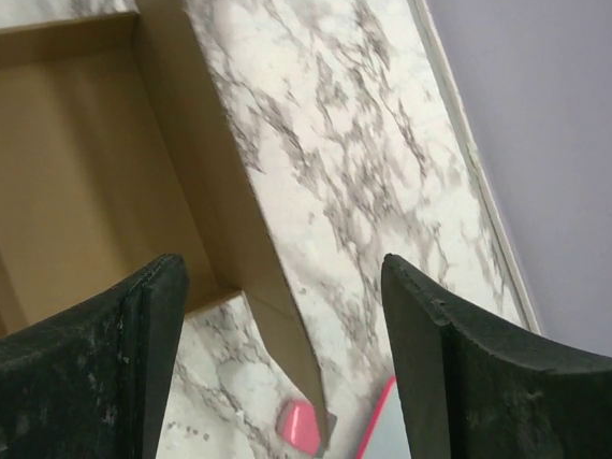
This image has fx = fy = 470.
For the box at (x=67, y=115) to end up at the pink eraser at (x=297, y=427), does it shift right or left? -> Right
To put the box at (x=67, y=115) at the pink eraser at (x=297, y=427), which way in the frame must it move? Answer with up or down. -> Down
